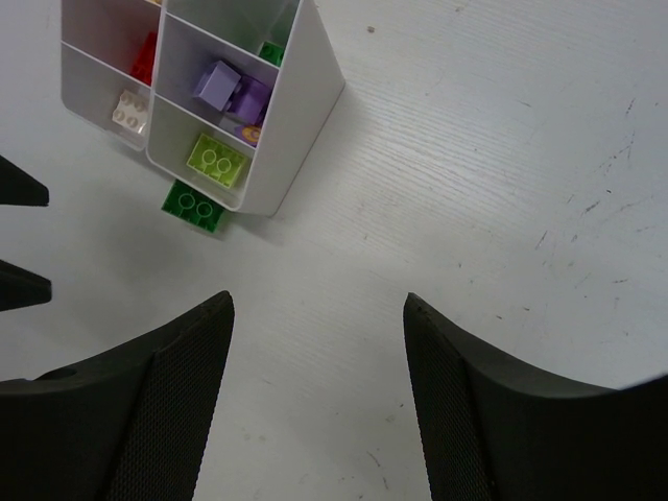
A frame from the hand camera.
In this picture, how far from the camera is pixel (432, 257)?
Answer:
13.5 in
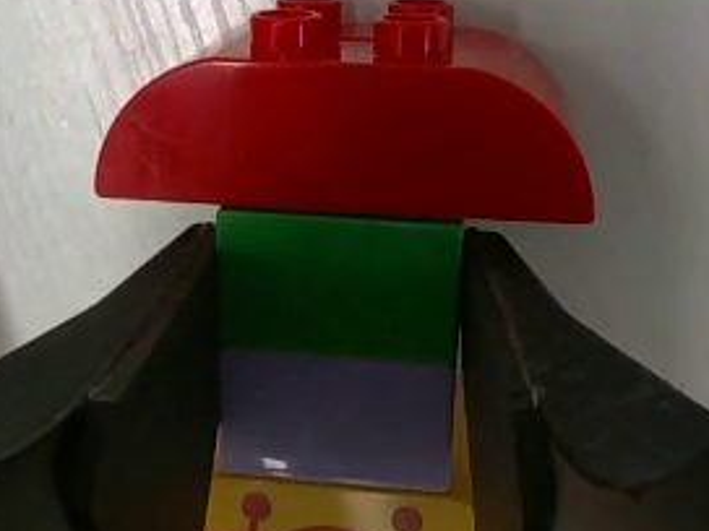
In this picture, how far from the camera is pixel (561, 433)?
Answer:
3.0 in
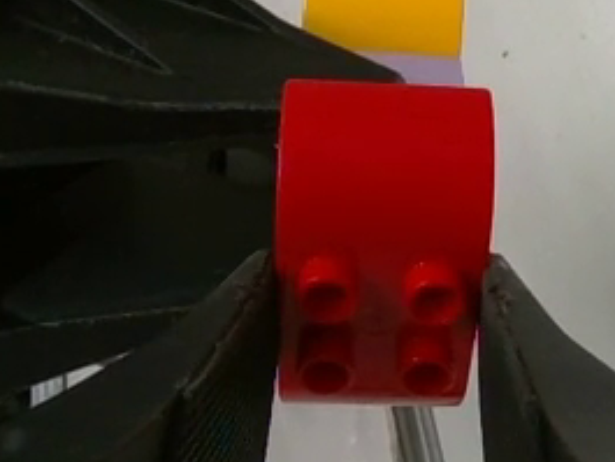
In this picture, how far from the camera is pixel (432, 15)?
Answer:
7.0 in
